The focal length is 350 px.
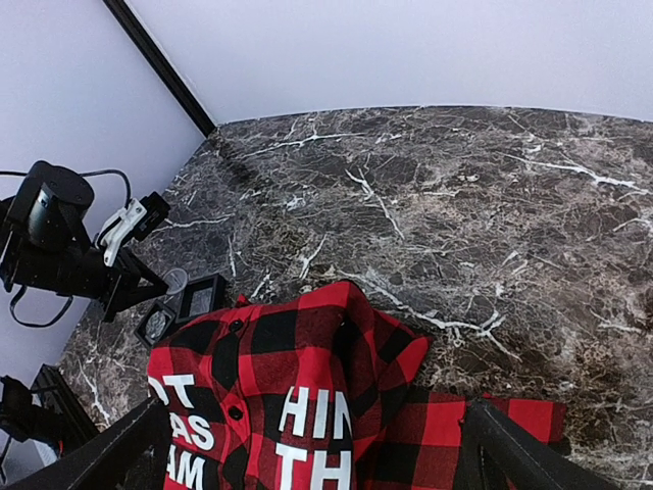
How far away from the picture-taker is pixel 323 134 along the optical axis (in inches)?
24.21

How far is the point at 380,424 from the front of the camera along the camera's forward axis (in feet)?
0.82

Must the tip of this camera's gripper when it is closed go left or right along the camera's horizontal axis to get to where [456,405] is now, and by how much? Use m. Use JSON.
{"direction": "right", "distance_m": 0.119}

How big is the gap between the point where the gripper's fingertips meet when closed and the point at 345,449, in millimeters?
154

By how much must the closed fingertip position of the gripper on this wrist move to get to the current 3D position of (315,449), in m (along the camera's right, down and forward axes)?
(-0.001, 0.087, 0.116)

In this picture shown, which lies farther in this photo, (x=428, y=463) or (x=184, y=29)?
(x=184, y=29)

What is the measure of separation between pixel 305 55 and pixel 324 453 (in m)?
0.61

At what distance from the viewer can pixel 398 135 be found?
1.729 ft

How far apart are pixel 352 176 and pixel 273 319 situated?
12.03 inches

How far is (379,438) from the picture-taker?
27.9 centimetres

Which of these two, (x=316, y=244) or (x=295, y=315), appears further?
(x=316, y=244)

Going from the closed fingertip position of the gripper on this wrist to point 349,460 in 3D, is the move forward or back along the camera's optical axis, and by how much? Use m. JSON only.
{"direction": "forward", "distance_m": 0.121}

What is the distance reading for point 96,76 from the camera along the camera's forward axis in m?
0.61

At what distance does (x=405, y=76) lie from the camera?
0.52 m

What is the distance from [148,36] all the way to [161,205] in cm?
60.6

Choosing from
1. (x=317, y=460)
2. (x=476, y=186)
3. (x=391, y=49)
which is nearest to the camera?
(x=317, y=460)

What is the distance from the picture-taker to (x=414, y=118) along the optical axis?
1.763ft

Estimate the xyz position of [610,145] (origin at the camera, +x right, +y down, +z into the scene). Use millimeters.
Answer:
(402, -136, 347)

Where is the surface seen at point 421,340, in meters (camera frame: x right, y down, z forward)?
(0.099, 0.090, 0.312)

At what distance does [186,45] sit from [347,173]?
1.662ft

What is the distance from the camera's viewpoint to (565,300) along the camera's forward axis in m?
0.28

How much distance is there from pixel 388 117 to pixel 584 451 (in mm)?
547

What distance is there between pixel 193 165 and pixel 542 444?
817 millimetres

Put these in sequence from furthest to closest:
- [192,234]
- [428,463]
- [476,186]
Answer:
[192,234]
[476,186]
[428,463]

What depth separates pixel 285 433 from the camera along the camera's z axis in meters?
0.22

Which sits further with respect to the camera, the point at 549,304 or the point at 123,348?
the point at 123,348

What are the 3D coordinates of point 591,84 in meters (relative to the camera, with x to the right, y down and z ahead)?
(0.397, -0.233, 0.359)
